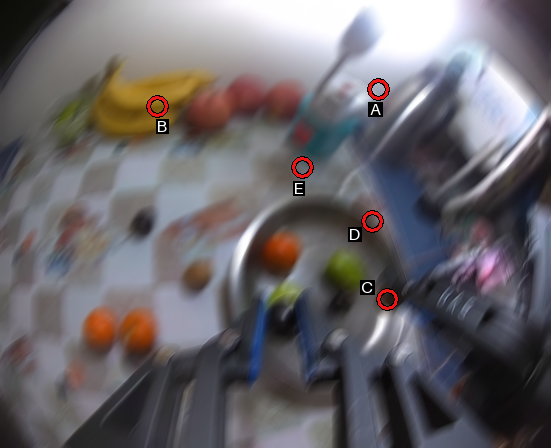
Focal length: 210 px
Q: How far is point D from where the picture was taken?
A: 27.7 centimetres
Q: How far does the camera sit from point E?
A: 32.2 centimetres
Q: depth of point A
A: 40.6 centimetres
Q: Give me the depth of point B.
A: 23.0 centimetres
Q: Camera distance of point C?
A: 15.6 centimetres
